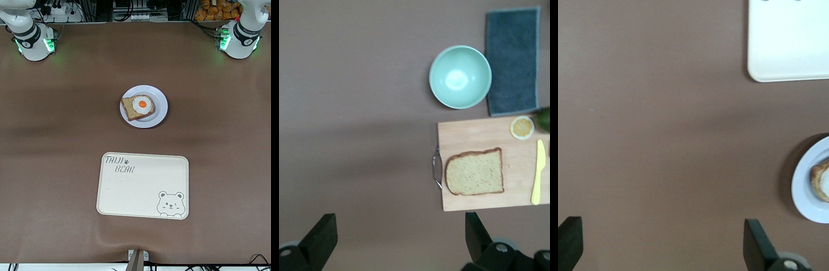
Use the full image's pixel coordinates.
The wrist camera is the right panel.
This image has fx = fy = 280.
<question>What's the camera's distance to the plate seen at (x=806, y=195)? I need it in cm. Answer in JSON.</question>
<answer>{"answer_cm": 63.9}</answer>
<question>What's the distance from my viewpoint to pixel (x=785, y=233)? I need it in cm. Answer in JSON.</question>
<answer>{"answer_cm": 68.2}</answer>
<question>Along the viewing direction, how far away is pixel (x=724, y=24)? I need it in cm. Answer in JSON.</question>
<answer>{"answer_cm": 52.5}</answer>
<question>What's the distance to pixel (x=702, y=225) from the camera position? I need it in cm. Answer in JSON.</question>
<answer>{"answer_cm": 63.2}</answer>
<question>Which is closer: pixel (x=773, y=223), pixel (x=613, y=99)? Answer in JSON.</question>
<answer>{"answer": "pixel (x=613, y=99)"}</answer>
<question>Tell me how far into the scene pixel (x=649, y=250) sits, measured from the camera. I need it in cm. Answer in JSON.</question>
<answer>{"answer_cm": 62.3}</answer>
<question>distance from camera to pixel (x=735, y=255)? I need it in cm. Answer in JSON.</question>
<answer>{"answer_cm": 67.2}</answer>
